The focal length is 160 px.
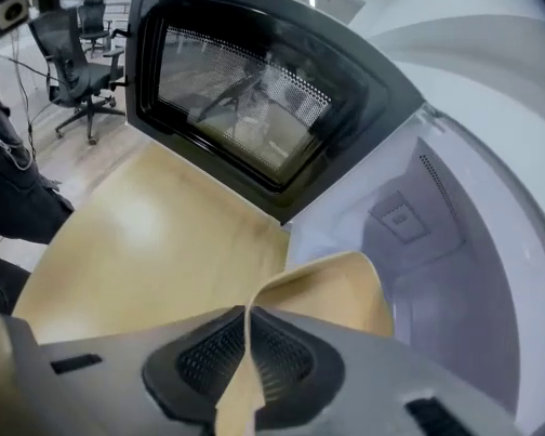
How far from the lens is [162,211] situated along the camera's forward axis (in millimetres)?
196

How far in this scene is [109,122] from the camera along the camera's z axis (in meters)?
0.831

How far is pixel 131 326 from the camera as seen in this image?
118 mm

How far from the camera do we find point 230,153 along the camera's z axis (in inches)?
8.76

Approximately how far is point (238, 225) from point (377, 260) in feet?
0.838

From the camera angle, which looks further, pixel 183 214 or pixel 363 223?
pixel 363 223

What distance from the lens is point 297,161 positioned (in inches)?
8.03

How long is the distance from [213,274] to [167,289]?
61 mm

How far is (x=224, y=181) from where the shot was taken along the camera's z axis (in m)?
0.247

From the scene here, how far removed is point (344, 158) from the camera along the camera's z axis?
16.8 centimetres

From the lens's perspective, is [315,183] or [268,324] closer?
[268,324]

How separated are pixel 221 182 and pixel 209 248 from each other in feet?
0.355

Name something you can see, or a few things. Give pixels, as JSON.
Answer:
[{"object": "container", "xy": [332, 290]}, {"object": "door window", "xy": [246, 83]}]

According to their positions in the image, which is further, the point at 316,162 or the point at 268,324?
the point at 316,162

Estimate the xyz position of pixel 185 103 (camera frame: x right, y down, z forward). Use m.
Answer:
(-0.115, -0.163, 0.182)

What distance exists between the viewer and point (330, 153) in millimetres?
172

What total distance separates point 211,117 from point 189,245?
0.176m

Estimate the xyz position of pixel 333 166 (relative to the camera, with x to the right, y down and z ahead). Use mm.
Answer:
(69, -58, 179)
